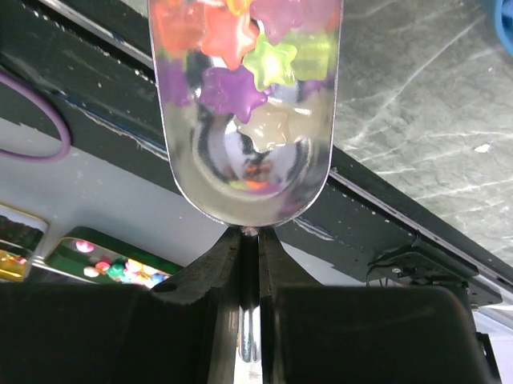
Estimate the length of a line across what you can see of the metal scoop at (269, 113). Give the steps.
Actual span ≈ 6.0 cm
Opposite edges: (162, 113), (333, 113)
Apparent span = 333 - 162 = 171 px
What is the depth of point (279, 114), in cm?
10.7
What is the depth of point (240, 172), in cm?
11.2
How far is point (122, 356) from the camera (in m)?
0.029
